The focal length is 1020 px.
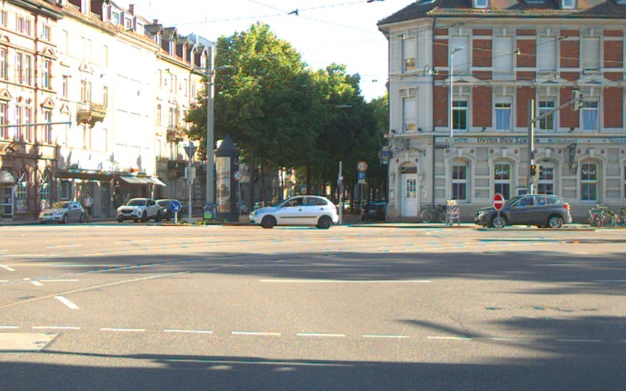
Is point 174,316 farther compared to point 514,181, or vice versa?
point 514,181

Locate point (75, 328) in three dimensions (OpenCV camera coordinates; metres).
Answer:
(-2.48, 1.32, 10.46)

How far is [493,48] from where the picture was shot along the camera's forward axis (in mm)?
59180

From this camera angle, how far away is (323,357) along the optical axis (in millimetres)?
9360

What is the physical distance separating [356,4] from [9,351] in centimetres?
1558

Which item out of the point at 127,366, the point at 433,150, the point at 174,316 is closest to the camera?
the point at 127,366

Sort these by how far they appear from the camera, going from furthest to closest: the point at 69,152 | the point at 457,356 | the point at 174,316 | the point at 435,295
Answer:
the point at 69,152
the point at 435,295
the point at 174,316
the point at 457,356

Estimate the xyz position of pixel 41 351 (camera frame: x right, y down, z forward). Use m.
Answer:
(-2.41, 1.33, 8.90)

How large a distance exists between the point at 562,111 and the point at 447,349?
51.5 meters

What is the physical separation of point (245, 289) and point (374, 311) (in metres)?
2.89

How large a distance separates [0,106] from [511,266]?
52.8 m

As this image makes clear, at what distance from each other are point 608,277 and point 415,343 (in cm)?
919

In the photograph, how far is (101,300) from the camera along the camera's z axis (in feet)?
43.1

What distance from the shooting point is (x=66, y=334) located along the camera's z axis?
10094 mm

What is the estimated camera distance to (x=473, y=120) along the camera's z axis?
59009 mm

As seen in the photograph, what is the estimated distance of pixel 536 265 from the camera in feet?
68.7

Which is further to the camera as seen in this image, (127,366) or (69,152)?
(69,152)

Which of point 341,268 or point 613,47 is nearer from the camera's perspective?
point 341,268

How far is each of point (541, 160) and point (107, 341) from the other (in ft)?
172

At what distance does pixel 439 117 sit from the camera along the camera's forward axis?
58810 millimetres

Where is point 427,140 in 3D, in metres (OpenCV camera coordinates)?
(6.43, -2.97, 58.74)

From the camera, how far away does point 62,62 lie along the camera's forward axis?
249 ft

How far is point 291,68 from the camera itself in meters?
69.8
